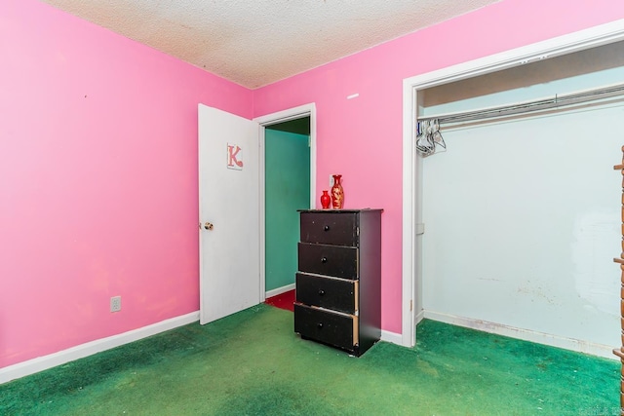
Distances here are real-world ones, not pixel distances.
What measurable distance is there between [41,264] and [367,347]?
2.27m

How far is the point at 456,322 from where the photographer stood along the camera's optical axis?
2.69 m

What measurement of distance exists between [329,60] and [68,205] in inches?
91.4

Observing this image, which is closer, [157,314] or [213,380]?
[213,380]

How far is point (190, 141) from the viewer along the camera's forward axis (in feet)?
9.02

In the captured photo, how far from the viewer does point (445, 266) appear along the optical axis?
278cm

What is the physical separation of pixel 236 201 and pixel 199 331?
4.01ft

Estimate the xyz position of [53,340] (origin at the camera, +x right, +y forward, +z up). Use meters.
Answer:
(-1.71, 1.97, -0.88)

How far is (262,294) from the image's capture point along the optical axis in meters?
3.35

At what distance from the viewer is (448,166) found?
2.75 meters

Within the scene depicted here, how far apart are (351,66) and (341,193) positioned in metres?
1.10

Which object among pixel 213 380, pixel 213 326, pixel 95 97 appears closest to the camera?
pixel 213 380

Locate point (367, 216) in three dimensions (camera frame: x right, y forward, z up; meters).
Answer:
(0.41, 2.21, -0.07)

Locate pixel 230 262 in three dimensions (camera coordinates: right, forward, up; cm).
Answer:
(-80, 293, -54)

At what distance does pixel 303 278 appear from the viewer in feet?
7.75

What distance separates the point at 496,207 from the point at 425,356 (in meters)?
1.37

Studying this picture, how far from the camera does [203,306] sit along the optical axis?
2.68 meters

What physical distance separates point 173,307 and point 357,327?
1634 millimetres

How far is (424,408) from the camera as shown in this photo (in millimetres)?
1565

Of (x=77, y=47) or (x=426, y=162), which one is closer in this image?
(x=77, y=47)

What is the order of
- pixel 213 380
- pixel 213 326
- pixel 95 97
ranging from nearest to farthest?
pixel 213 380 → pixel 95 97 → pixel 213 326

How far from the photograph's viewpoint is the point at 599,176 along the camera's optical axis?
2125mm

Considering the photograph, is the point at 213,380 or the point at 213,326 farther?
the point at 213,326
